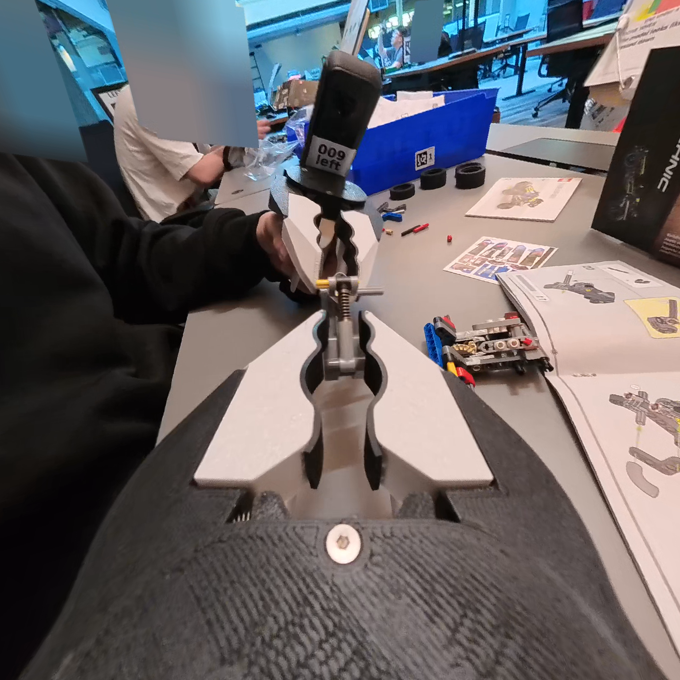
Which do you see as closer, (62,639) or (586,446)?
(62,639)

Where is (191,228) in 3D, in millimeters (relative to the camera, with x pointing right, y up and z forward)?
(-175, 132, 350)

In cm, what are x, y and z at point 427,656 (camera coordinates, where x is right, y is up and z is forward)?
(1.2, -4.2, 3.9)

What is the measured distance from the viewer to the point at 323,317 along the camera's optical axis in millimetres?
123

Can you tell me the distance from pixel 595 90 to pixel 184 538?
0.561 m

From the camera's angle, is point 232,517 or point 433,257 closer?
point 232,517

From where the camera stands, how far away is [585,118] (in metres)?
1.998

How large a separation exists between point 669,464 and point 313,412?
7.24 inches

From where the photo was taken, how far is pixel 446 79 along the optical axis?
278.6cm

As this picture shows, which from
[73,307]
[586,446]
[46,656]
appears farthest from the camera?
[73,307]

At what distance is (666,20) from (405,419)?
1.682ft

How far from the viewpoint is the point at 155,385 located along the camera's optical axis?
252 millimetres

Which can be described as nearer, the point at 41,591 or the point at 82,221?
the point at 41,591

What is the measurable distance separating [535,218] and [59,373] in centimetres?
48.2

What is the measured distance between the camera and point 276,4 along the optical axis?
4.719 m

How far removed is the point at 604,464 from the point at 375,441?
0.495 ft

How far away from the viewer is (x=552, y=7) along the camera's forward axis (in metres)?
2.942

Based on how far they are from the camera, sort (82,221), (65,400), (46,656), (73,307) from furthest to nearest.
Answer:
(82,221) → (73,307) → (65,400) → (46,656)

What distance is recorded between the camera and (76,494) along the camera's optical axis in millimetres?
181

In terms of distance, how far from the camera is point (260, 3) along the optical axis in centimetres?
468.0

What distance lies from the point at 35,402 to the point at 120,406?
0.153 ft

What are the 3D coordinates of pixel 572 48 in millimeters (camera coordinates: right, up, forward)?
(1174, 1472, 1463)

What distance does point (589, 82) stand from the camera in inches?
13.76
